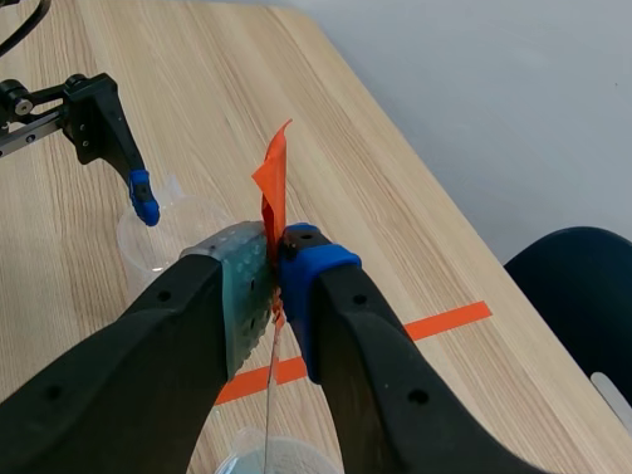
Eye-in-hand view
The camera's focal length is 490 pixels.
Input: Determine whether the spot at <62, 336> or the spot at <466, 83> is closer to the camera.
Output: The spot at <62, 336>
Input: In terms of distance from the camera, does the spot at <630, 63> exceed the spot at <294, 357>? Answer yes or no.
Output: Yes
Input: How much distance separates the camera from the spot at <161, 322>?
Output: 3.2 inches
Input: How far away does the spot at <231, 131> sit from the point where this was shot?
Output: 24.9 inches
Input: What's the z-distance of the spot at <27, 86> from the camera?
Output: 23.0 inches
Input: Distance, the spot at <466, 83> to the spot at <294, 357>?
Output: 27.9 inches
